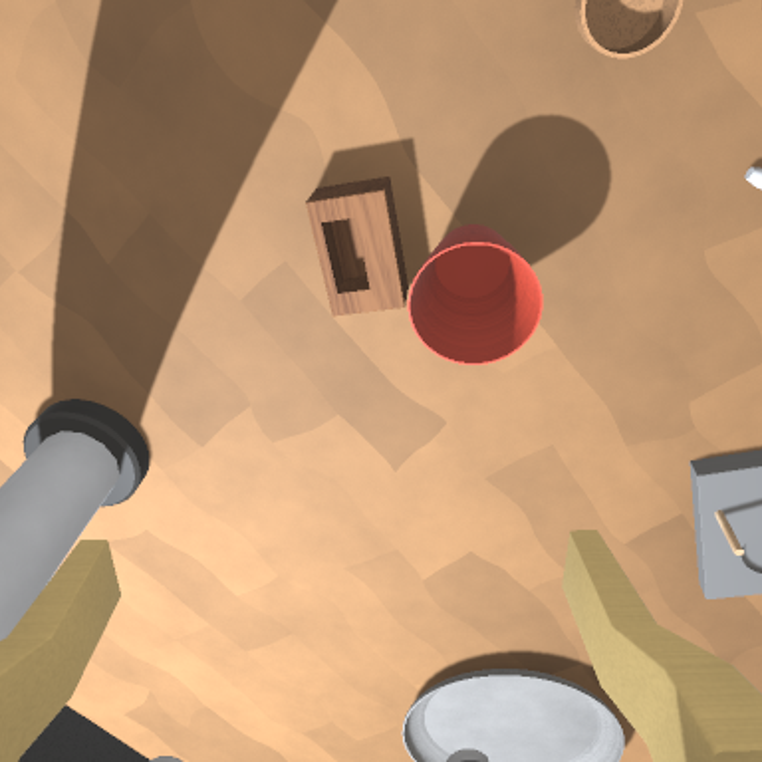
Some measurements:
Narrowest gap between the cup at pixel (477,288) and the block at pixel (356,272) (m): 0.013
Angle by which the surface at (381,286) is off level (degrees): 0
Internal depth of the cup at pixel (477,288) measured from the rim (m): 0.063
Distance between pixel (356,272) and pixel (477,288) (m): 0.074
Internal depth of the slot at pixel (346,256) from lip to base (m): 0.023
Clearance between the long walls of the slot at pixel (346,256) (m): 0.019
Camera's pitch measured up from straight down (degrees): 32
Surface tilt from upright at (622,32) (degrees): 89
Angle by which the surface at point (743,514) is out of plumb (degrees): 90
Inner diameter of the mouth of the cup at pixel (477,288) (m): 0.066
